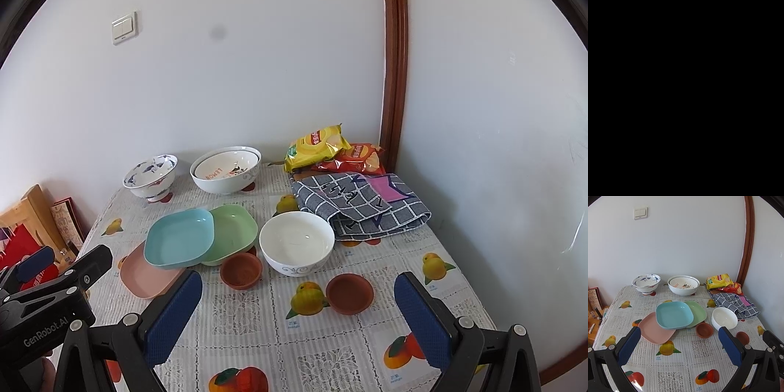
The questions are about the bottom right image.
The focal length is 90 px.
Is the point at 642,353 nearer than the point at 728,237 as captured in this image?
Yes

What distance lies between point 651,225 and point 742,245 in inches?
27.59

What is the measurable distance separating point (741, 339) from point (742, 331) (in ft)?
0.248

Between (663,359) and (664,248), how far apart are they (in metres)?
0.609

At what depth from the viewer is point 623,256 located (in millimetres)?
511

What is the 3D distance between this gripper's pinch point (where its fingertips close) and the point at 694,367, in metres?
0.224

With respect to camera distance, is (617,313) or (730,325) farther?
(617,313)

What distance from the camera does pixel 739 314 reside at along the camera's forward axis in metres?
0.433

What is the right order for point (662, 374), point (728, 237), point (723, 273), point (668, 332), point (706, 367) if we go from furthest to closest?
point (723, 273) → point (728, 237) → point (668, 332) → point (706, 367) → point (662, 374)

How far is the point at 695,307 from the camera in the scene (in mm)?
467

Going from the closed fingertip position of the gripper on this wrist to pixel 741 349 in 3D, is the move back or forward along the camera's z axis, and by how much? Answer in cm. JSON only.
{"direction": "back", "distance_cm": 6.6}

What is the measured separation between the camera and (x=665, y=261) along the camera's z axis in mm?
599

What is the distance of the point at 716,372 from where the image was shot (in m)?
0.213

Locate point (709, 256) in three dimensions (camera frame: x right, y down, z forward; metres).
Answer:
(0.172, -0.279, 0.630)

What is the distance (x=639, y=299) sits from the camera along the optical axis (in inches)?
19.40

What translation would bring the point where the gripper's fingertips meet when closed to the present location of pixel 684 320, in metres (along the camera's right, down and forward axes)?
(0.004, 0.060, 0.232)

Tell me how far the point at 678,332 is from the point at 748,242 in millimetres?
824

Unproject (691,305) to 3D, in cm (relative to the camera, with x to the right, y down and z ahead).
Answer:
(2.9, 5.7, 47.4)

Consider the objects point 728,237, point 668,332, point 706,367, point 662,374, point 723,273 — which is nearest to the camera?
point 662,374

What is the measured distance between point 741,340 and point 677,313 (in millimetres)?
306

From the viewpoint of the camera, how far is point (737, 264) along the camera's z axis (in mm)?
693

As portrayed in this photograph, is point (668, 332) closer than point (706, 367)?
No

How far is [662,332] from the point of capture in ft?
1.092

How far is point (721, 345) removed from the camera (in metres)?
0.307

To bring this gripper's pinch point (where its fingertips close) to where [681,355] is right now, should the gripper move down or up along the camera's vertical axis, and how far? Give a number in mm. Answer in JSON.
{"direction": "down", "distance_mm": 164}

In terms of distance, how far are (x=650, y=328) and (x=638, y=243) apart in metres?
0.533

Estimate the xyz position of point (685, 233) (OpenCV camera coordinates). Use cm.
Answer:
(0.5, -40.2, 51.9)
